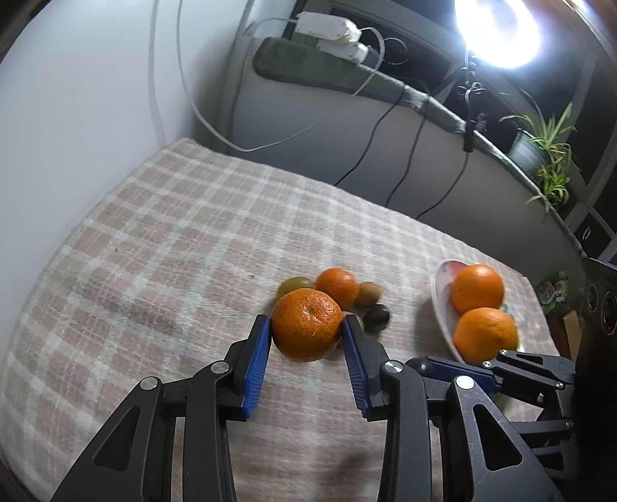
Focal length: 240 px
> Estimate the true distance between the checked cloth near <153, 249> and the surface at <462, 238>. [metres]
0.643 m
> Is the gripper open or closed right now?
Partly open, around an orange fruit
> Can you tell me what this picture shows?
A black robot gripper with blue-lined fingers is positioned at an orange fruit above a checked tablecloth, with other small round items behind it, a plate of orange fruit to the right, and a bright lamp and a green plant in the background.
> Compare the depth of the surface at <156, 176> and the large orange mandarin near <306, 325>. Which is farther?
the surface at <156, 176>
> Tell me how far into the scene the surface at <403, 157> sits, measured from the camera. [metres]
0.440 m
